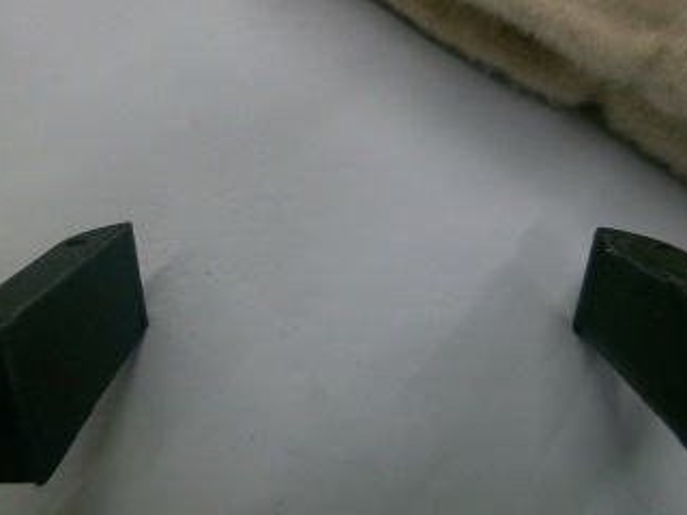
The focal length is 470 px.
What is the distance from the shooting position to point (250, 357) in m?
0.093

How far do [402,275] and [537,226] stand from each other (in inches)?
1.38

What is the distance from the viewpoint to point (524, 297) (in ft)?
0.335

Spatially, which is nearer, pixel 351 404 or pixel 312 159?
pixel 351 404

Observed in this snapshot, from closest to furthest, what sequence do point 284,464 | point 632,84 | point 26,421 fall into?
point 26,421 < point 284,464 < point 632,84

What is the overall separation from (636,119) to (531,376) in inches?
2.72

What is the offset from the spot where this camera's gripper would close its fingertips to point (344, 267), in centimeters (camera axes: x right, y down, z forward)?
(-0.7, 0.0, -0.9)

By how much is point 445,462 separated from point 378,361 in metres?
0.022

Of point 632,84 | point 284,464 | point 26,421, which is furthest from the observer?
point 632,84

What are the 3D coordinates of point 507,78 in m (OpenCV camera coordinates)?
(0.045, -0.050, 0.129)

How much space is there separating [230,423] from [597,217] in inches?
3.73

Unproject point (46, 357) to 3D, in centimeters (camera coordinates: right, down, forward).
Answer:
(-4.0, 1.3, 6.1)

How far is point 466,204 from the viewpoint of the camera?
0.365ft

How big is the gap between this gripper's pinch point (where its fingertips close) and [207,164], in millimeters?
47

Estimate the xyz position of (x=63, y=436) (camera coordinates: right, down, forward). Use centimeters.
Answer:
(-4.0, 2.5, 6.4)

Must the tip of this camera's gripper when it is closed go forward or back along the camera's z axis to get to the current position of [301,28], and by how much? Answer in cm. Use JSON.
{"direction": "forward", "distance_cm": 2.1}

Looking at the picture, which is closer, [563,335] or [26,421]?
[26,421]

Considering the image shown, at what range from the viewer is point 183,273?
10.0 centimetres

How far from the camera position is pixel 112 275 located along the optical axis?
0.251 feet

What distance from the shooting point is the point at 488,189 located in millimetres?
113

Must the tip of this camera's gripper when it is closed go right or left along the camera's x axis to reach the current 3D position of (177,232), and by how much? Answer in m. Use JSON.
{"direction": "left", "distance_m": 0.044}

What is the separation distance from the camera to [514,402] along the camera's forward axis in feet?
0.303

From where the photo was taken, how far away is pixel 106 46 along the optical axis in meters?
0.126

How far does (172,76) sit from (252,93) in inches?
0.88

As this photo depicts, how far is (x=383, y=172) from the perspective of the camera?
0.114 metres

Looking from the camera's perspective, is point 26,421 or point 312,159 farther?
point 312,159
